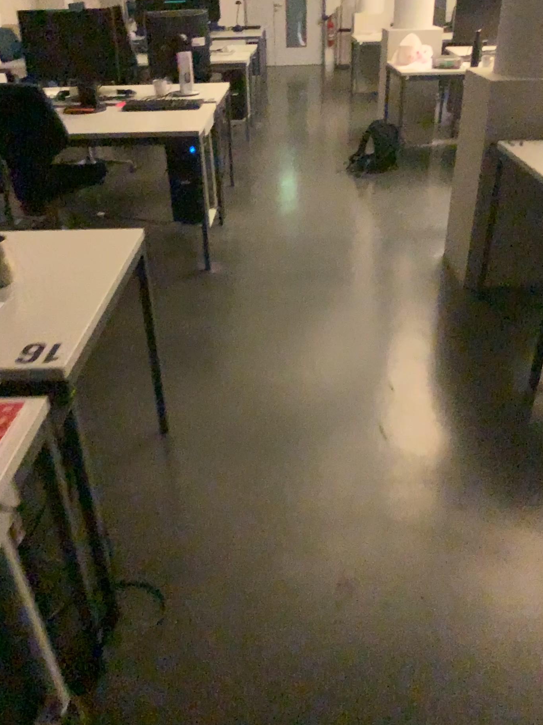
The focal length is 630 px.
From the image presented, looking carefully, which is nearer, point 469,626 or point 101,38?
point 469,626

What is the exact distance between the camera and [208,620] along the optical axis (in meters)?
1.57

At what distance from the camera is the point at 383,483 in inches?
78.0

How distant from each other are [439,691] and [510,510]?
0.64 meters

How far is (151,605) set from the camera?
5.28ft

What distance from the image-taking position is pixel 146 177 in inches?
195

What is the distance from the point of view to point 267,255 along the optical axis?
11.9ft

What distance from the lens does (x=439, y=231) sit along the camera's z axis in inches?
155

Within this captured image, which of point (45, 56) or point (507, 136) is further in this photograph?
point (45, 56)

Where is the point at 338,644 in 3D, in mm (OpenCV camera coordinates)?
(158, 661, 1501)

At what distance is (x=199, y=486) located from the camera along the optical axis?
78.0 inches

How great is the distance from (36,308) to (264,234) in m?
2.63

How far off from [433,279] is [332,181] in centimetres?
186

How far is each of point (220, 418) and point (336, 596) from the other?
85cm

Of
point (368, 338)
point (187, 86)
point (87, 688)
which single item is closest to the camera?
point (87, 688)

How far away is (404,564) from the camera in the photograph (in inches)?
67.2

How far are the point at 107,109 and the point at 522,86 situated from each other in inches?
84.6

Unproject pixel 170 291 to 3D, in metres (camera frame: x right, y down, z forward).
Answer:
(-0.52, -0.37, 3.26)

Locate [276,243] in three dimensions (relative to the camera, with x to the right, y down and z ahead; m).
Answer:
(0.03, -0.72, 3.80)

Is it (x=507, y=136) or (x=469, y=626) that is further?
(x=507, y=136)

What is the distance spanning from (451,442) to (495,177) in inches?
57.5

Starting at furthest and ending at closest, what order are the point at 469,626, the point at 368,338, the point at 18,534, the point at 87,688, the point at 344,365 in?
the point at 368,338
the point at 344,365
the point at 469,626
the point at 87,688
the point at 18,534

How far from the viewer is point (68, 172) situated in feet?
11.2
